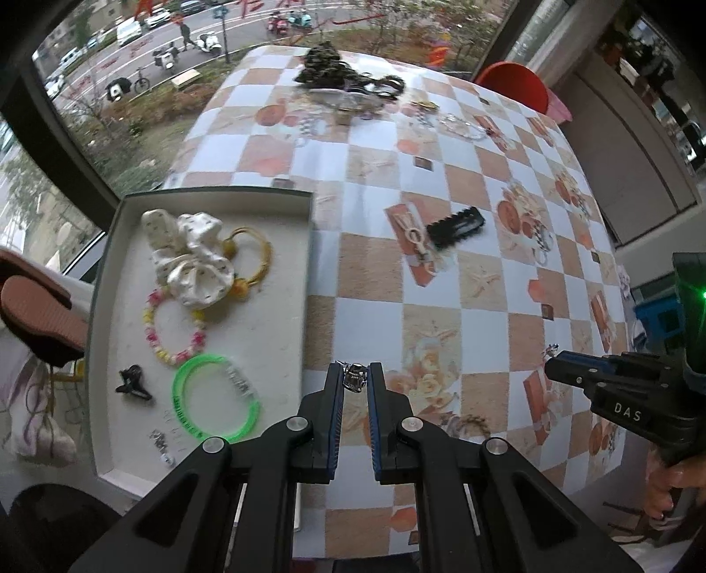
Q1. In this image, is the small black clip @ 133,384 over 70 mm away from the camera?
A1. Yes.

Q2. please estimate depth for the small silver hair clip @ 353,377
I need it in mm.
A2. Approx. 130 mm.

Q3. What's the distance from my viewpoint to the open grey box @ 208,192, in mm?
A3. Approx. 217 mm.

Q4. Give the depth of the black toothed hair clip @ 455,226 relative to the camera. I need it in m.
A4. Approx. 0.284 m.

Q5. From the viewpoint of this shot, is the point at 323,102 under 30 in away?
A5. Yes.

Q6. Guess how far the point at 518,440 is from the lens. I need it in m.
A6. Approx. 0.238 m.

